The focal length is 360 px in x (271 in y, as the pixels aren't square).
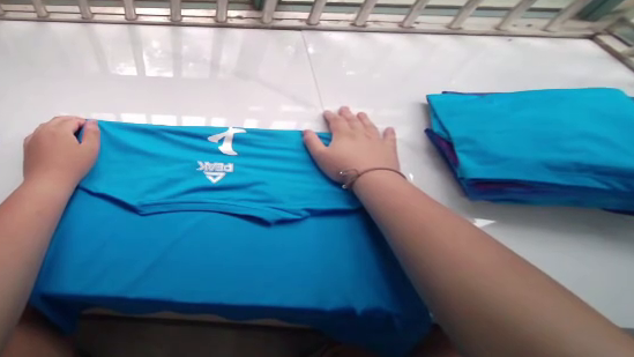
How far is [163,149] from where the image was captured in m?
0.489

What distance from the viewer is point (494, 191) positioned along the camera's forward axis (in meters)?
0.565

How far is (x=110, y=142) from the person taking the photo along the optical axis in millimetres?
460

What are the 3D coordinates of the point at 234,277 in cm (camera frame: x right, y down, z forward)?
(-9.5, 14.8, 44.1)

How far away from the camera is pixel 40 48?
2.040ft

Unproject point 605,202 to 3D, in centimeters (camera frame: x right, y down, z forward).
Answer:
(33.1, 2.5, 60.2)

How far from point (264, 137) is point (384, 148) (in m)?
0.164

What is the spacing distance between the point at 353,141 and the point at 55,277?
1.430ft

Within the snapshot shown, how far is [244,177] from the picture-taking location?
0.510m

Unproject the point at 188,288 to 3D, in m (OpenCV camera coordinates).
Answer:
(-0.143, 0.163, 0.420)

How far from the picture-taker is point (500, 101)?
656 mm

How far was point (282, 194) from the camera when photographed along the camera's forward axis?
1.663 feet

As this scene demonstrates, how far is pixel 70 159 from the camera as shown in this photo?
0.388 m

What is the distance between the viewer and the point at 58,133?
384mm
